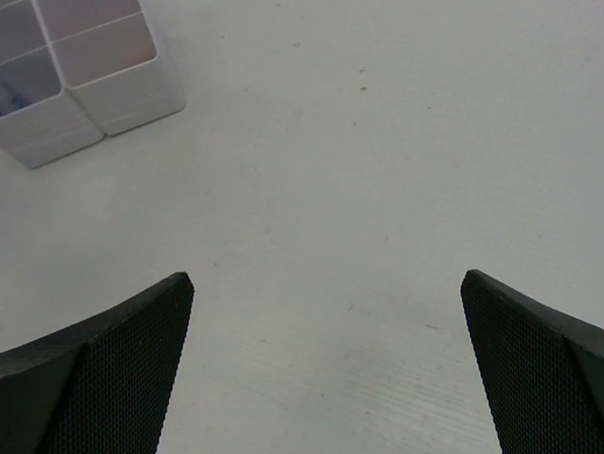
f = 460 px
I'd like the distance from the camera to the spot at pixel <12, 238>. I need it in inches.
18.2 in from the camera.
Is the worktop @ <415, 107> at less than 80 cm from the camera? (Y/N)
Y
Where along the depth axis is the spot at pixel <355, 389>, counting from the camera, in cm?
Somewhere near 32.6 cm.
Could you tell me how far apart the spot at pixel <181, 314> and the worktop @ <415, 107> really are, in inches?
My estimate is 14.3 in.
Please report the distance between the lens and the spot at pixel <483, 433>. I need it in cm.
About 29.5 cm.
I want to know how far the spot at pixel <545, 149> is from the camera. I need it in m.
That's 0.389 m.
